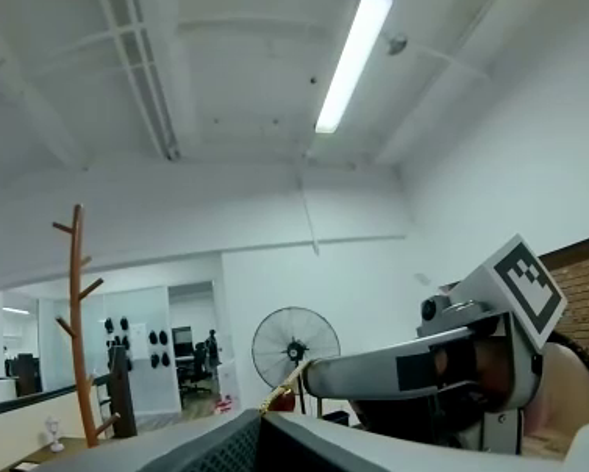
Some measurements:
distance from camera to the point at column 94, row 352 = 9.8 feet
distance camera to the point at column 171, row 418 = 9.0 feet
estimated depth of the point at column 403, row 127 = 8.9 feet
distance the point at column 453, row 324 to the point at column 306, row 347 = 6.6 feet
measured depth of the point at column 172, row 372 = 10.8 feet
